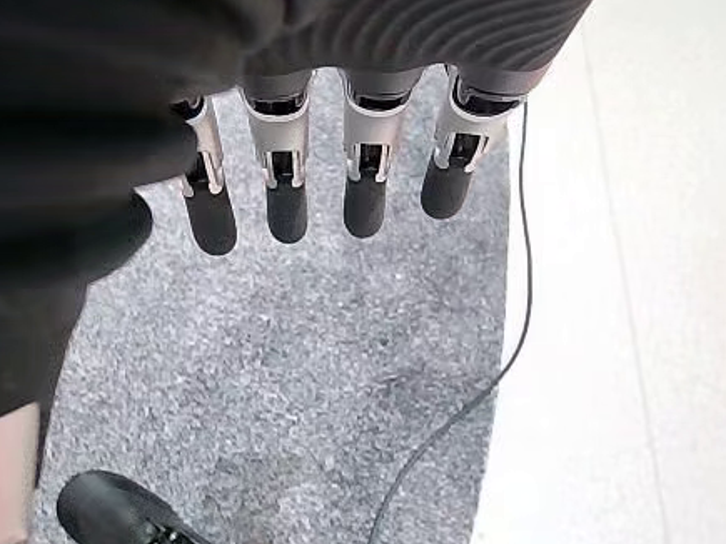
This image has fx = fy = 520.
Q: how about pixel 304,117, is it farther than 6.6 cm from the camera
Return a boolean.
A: True
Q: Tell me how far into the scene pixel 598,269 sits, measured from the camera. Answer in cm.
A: 78.4 cm
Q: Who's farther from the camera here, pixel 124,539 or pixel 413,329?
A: Pixel 413,329
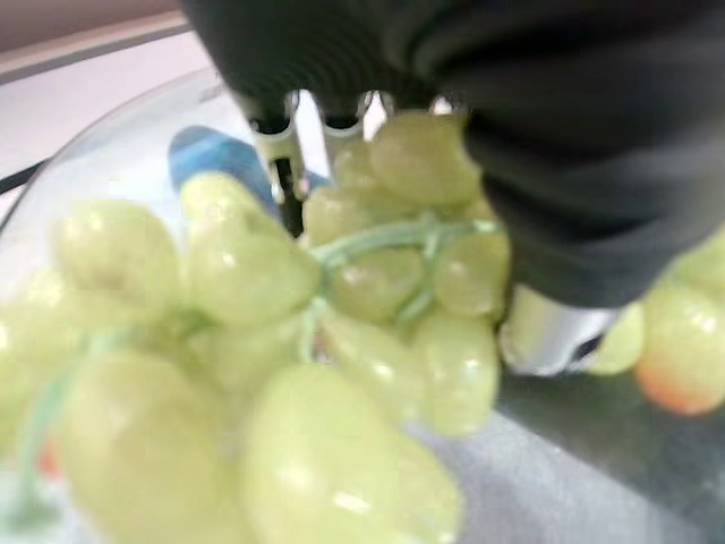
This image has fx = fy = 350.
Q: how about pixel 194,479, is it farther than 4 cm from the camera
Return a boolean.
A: True
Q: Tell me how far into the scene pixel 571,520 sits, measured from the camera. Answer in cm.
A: 11.8 cm
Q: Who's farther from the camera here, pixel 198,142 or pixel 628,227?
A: Pixel 198,142
